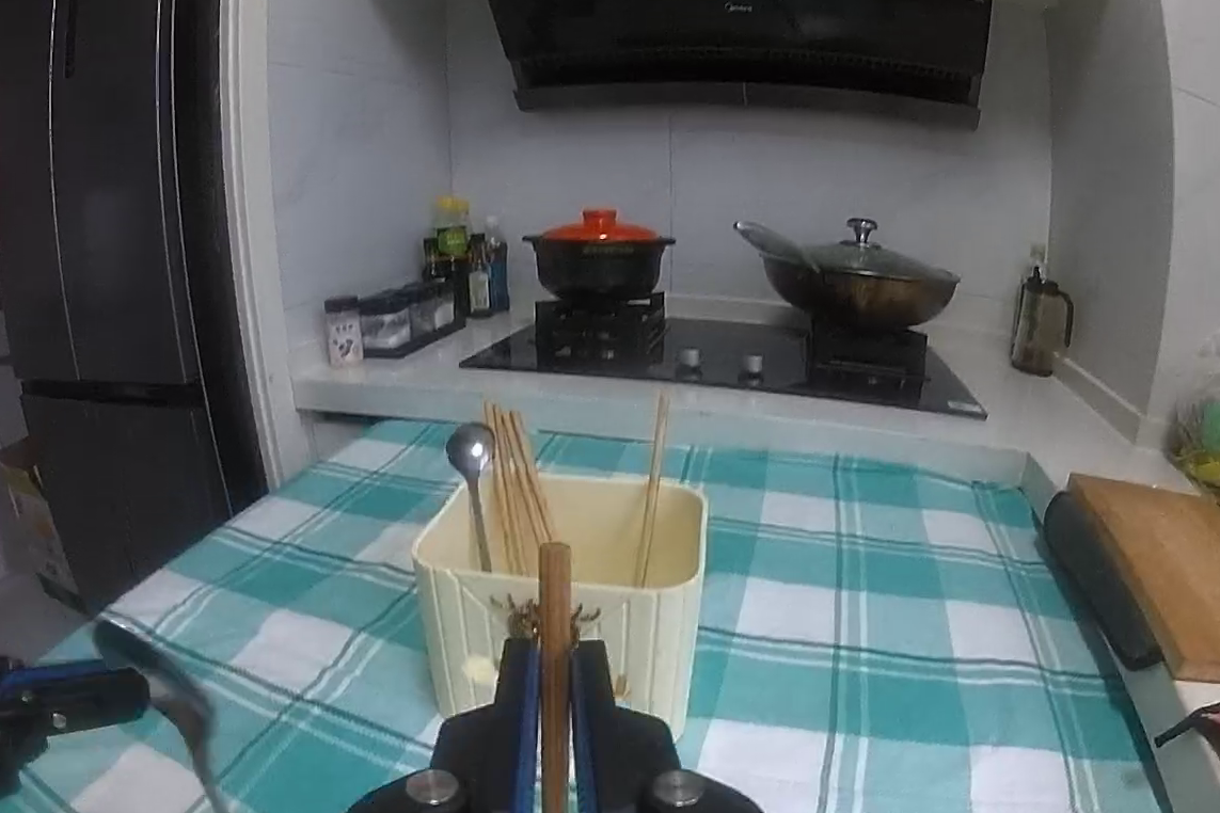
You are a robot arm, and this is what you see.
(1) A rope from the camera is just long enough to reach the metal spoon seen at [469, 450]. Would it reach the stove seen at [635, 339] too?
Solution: no
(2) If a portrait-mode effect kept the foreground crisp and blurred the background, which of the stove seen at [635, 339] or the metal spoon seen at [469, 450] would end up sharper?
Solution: the metal spoon
